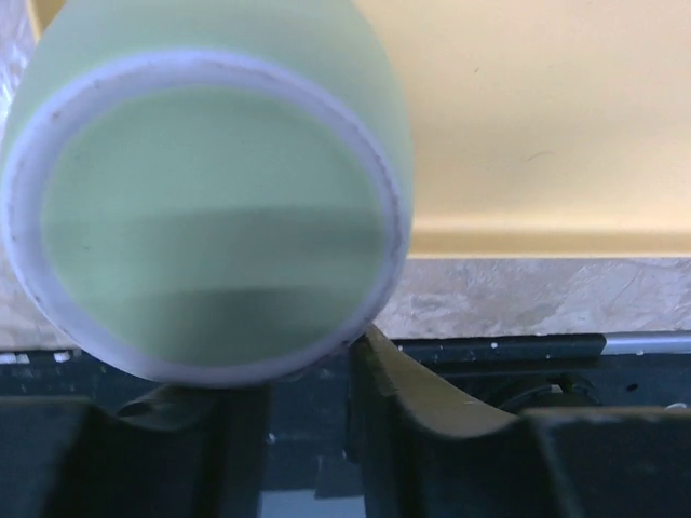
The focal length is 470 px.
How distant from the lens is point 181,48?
2.48 inches

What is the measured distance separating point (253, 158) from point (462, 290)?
0.16m

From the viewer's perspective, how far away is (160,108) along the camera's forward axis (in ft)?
0.22

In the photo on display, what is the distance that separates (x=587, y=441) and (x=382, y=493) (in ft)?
0.16

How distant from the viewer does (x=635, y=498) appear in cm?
3.2

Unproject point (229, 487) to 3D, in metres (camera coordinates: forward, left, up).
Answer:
(0.069, 0.018, -0.034)

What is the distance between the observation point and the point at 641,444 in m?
0.03

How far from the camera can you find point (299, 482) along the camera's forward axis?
27.1 centimetres

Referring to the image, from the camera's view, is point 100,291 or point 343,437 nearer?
point 100,291

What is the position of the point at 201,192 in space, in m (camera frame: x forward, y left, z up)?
(0.073, 0.023, 0.011)

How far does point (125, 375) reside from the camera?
212 mm

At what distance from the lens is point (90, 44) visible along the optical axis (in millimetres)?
66

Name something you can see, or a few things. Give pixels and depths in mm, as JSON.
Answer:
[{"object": "pale green mug", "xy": [205, 206], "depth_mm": 74}, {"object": "yellow tray", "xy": [551, 108], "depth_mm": 171}]

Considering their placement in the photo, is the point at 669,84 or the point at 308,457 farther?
the point at 308,457

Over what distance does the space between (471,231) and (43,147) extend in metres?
0.16

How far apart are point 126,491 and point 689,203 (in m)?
0.24

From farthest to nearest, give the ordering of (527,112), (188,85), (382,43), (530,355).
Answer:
(530,355), (527,112), (382,43), (188,85)

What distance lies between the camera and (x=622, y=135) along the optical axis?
0.18m
